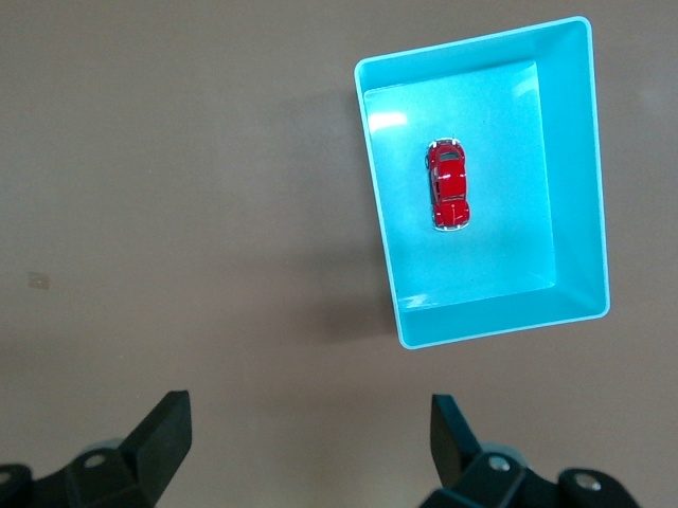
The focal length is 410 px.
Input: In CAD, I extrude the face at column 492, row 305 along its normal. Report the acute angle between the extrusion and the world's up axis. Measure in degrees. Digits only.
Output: 84
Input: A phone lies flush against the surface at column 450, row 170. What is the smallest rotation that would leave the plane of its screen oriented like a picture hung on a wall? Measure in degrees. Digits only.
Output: 83
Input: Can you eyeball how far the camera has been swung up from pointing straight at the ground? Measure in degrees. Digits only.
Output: 10
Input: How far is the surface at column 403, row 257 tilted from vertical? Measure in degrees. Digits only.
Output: 90
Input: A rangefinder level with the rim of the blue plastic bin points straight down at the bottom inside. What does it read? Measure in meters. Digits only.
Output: 0.092
